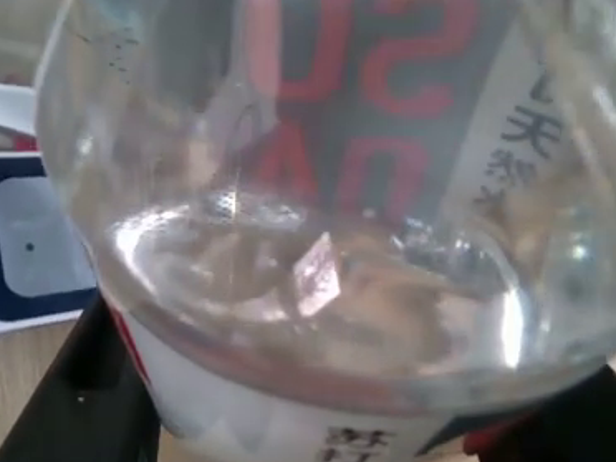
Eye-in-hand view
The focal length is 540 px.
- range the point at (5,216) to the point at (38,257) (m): 0.027
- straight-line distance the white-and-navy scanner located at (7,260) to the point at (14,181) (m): 0.043
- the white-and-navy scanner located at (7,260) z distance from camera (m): 0.261
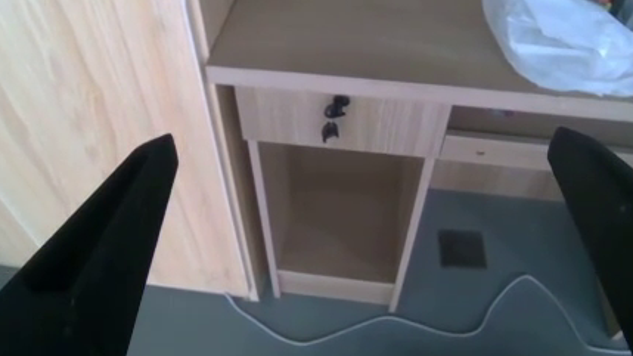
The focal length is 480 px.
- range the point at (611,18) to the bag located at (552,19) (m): 0.064
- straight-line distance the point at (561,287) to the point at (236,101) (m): 0.926
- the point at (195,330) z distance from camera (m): 1.080
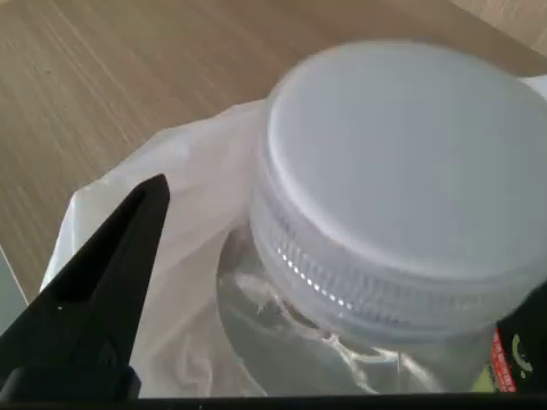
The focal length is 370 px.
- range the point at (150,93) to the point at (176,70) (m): 0.036
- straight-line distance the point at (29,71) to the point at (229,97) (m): 0.186
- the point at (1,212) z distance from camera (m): 0.260
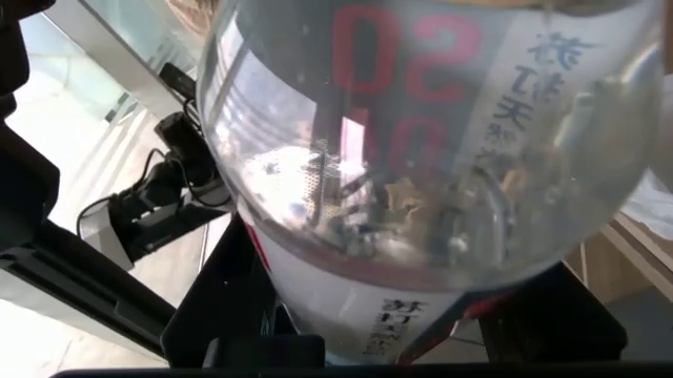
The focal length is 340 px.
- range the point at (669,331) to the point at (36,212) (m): 1.288
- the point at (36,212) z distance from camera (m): 0.223
